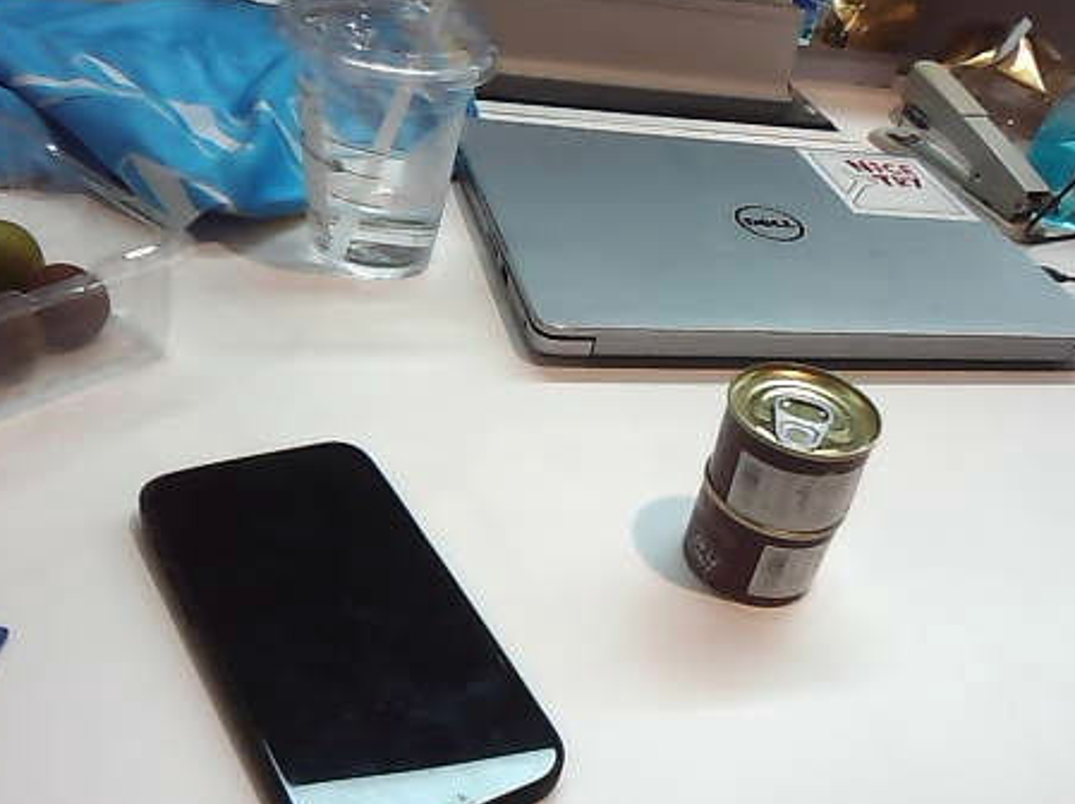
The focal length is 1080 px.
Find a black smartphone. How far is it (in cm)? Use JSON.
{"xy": [343, 649], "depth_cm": 33.5}
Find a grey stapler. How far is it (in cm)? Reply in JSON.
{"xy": [966, 151], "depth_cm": 74.6}
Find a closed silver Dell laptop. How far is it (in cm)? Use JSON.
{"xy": [774, 247], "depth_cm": 58.8}
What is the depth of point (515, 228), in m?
0.544
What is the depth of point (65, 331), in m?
0.391
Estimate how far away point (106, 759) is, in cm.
30.2
